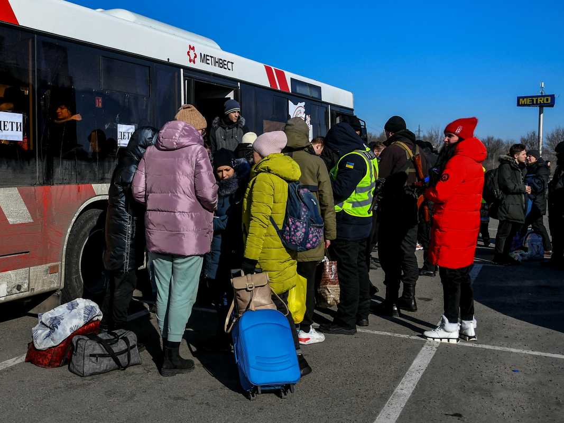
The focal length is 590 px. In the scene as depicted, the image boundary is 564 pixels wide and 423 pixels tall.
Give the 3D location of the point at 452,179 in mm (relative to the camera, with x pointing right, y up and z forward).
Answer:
(1493, 281, 5167)

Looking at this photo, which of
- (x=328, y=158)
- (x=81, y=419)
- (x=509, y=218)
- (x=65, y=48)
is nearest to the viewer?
(x=81, y=419)

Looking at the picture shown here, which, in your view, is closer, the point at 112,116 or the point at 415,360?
the point at 415,360

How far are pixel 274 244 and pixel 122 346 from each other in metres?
1.44

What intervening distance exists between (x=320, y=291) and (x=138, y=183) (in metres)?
2.33

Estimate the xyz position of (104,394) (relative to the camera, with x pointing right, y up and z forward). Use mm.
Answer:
(-1248, -1291, 4122)

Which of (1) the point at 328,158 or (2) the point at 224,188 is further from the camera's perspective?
(1) the point at 328,158

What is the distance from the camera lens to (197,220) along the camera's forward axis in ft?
14.6

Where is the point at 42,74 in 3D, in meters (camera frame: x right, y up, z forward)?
(-2.33, 1.34, 5.69)

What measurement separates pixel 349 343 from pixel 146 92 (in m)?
3.83

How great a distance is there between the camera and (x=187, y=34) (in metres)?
8.60

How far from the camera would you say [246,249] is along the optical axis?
4356 mm

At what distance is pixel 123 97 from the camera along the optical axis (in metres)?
6.67

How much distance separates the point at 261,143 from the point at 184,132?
2.02ft

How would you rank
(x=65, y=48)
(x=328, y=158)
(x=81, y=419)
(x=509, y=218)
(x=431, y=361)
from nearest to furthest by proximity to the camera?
(x=81, y=419)
(x=431, y=361)
(x=65, y=48)
(x=328, y=158)
(x=509, y=218)

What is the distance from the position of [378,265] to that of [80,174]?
5.31m

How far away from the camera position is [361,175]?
5392 millimetres

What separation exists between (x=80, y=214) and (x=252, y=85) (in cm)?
409

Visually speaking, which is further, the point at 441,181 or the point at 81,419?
the point at 441,181

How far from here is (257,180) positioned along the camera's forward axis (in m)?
4.40

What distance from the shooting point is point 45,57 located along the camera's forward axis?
5.74 meters

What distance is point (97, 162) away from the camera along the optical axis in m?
6.36

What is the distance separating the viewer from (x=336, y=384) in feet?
14.3
